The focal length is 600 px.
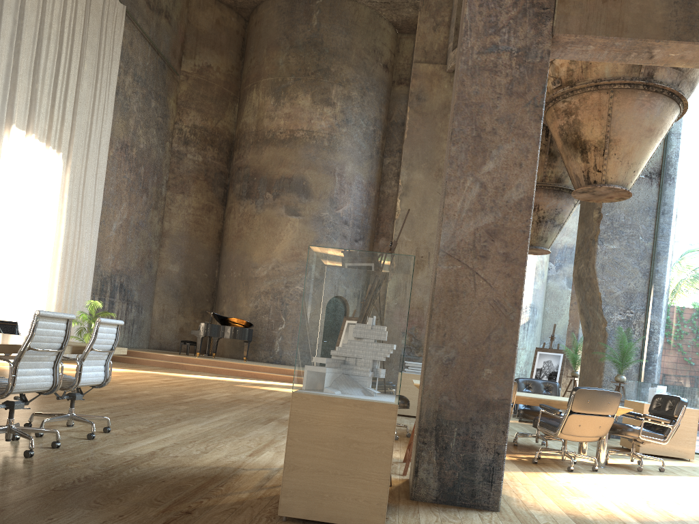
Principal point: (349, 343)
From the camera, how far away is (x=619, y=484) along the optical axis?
5.75 m

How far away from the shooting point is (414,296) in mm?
11129

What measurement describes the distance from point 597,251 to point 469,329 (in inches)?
285

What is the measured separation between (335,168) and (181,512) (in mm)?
16135

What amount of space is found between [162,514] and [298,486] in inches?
29.1

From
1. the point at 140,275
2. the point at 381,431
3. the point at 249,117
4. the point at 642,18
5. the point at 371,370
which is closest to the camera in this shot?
the point at 381,431

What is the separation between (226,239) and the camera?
63.2 feet

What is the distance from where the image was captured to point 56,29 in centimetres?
1207

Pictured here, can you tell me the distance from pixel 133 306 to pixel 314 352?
27.6 metres

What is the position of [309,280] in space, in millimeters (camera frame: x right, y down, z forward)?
(-3039, -4796, 45648)

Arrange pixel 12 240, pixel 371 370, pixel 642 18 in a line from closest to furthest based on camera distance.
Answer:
pixel 642 18 → pixel 12 240 → pixel 371 370

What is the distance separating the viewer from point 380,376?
32.3m

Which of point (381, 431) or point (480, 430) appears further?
point (480, 430)

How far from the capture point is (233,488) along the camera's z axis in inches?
155

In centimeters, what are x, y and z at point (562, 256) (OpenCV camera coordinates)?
(678, -277, 1913)

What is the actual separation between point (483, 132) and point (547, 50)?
0.71 metres

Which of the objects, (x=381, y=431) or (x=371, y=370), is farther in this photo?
(x=371, y=370)

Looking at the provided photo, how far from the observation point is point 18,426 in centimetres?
436

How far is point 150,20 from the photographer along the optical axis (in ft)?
53.5

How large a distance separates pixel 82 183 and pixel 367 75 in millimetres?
9517

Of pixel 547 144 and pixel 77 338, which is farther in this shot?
pixel 77 338

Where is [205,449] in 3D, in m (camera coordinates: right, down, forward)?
(-1.23, 0.92, 5.14)

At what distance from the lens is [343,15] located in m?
18.1
